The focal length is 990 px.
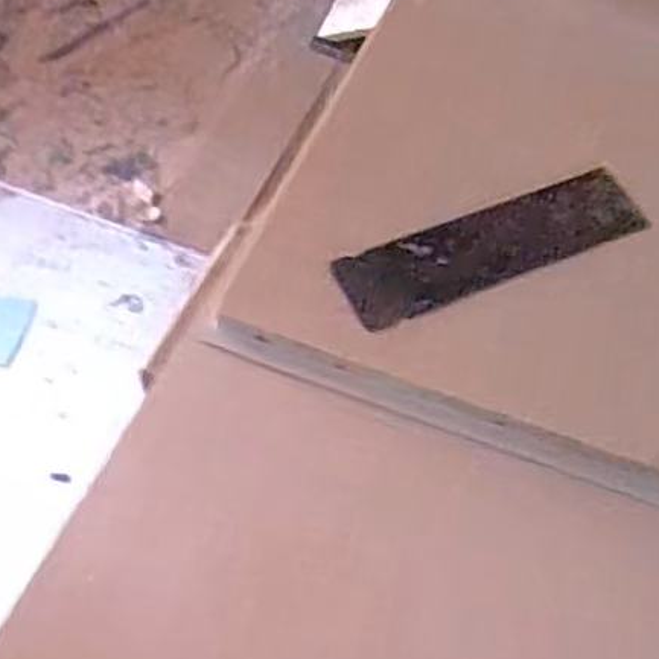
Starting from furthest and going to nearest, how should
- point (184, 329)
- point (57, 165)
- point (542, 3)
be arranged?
point (57, 165) → point (542, 3) → point (184, 329)

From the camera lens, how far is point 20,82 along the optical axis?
1.673 meters

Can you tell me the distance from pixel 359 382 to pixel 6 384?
0.983 meters

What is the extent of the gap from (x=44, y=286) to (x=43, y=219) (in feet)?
0.405

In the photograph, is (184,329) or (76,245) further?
(76,245)

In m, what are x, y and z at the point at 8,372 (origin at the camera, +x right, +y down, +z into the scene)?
(-0.459, 0.060, 1.421)

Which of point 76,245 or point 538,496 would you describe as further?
point 76,245

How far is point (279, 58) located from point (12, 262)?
22.68 inches

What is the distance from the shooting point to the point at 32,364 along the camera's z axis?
4.682ft

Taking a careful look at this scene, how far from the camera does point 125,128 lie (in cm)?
164.6

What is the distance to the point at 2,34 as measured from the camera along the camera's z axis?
1.865m

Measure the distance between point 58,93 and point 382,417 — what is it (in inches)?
50.86

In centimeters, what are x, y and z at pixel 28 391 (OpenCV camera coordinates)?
(-42.4, 8.7, 140.0)

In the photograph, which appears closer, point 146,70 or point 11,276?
point 11,276

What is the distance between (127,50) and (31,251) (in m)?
0.406

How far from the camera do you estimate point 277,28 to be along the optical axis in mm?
1740

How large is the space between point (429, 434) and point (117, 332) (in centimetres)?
100.2

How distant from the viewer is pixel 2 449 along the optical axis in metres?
1.354

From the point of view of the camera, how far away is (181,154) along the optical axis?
64.10 inches

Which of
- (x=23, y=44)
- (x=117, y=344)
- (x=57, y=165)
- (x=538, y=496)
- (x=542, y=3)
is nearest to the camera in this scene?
(x=538, y=496)

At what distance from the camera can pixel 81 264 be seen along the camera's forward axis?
152.5 centimetres

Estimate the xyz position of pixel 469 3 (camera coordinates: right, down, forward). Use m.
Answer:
(0.101, -0.235, 0.701)

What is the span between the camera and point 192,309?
594mm
